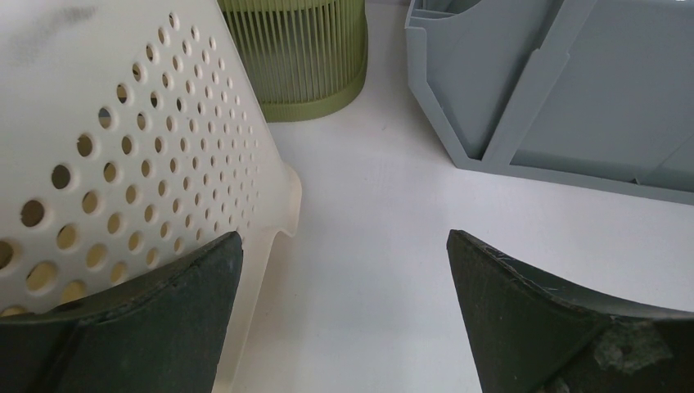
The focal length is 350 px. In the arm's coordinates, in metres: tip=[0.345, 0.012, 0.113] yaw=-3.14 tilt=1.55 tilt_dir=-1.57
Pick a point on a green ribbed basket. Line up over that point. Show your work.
Green ribbed basket: pixel (299, 37)
Where the gripper would land: (345, 324)
Offset right in the picture ≈ -0.037 m
Offset up in the picture ≈ 0.194 m
Picture right, in the arm's axes = (cos(yaw), sin(yaw)) = (cos(-3.14), sin(-3.14)) = (-1.000, -0.002)
Picture up, in the arm's axes = (-sin(yaw), cos(yaw)) = (0.002, -1.000)
Move = offset right * picture right + offset up * picture up = -0.037 * (-1.000, -0.002) + 0.194 * (0.002, -1.000) = (0.037, -0.194) m
Goal = tip + move = (0.345, 0.012) + (0.037, -0.194) = (0.382, -0.182) m
Distance to move = sqrt(0.037^2 + (-0.194)^2) = 0.197 m
Lined up before moving (within 0.02 m)? 0.197 >= 0.02, so no
